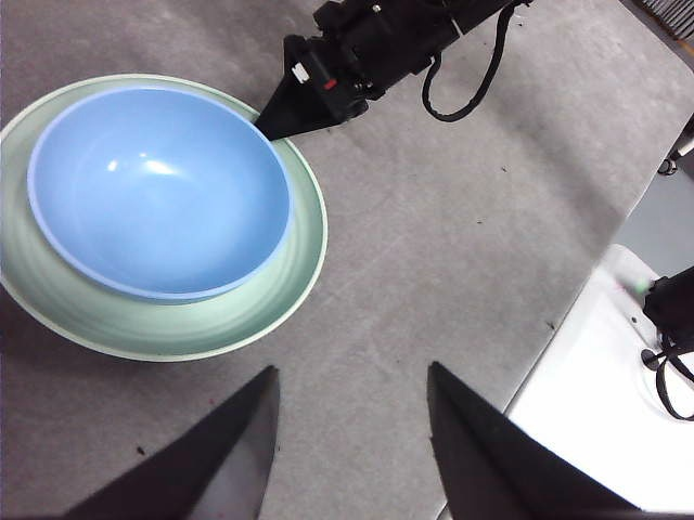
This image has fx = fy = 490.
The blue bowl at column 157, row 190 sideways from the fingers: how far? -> left: 4.9 inches
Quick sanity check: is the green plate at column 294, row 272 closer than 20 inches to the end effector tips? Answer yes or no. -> yes
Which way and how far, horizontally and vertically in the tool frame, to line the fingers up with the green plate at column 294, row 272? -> left: 1.6 inches / down: 1.8 inches
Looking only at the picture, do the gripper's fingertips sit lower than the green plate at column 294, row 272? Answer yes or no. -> yes
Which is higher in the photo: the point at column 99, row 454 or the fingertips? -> the fingertips
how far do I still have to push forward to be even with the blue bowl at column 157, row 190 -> ~8.0 inches
